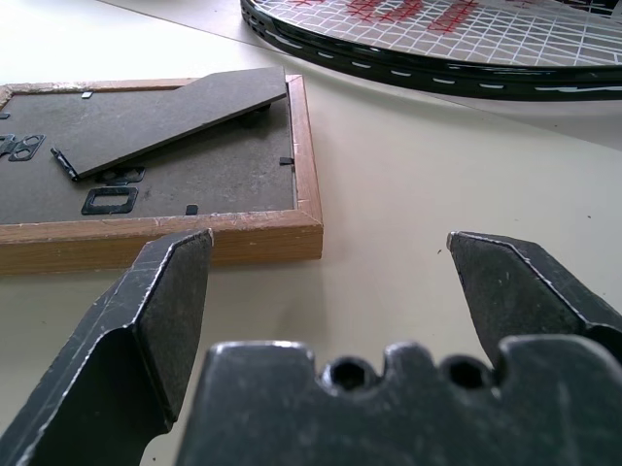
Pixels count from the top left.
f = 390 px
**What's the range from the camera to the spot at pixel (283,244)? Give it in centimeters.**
15.0 centimeters

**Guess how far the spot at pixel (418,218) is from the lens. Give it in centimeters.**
17.5 centimeters

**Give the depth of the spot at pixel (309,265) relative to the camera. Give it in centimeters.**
15.5 centimeters

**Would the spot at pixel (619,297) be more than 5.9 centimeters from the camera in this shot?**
Yes

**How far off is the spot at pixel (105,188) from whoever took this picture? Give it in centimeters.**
16.5 centimeters

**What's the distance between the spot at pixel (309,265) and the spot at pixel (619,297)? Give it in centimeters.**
11.9 centimeters

